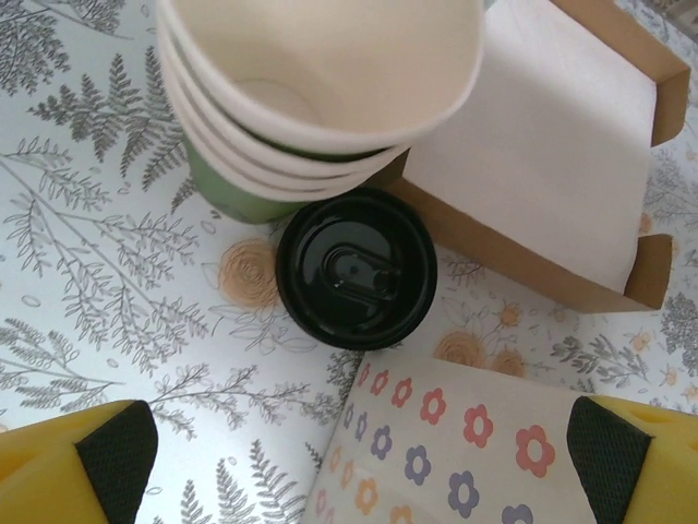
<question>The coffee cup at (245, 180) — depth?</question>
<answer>~5.6 inches</answer>
